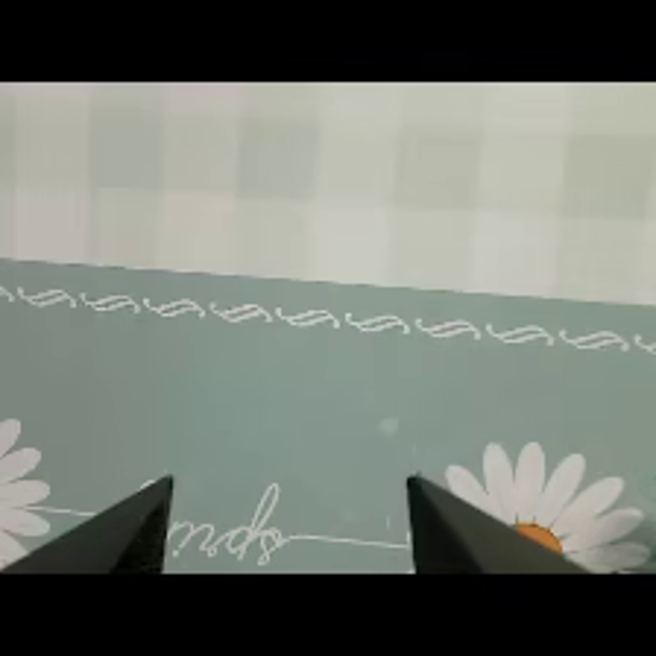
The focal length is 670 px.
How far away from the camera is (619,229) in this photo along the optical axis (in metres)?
0.328

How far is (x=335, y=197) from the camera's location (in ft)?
1.123

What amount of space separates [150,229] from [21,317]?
8.8 cm

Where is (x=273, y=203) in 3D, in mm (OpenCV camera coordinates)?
(-6, -83, 346)

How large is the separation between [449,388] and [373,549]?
0.096 metres

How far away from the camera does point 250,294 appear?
354 mm

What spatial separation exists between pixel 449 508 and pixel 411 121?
0.228 meters

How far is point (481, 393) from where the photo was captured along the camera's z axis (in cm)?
34.6

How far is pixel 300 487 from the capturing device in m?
0.363

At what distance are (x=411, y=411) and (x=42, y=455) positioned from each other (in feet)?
0.679

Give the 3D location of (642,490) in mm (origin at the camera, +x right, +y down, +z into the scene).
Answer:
(181, 64, 341)

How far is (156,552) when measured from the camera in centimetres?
17.7

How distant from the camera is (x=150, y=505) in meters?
0.170

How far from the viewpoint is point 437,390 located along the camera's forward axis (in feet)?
1.143

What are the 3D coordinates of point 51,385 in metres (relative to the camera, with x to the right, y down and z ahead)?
(-0.130, 0.012, 0.374)

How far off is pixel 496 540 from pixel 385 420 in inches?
8.09

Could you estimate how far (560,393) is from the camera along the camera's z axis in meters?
0.341

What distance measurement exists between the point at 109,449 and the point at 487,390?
0.207m
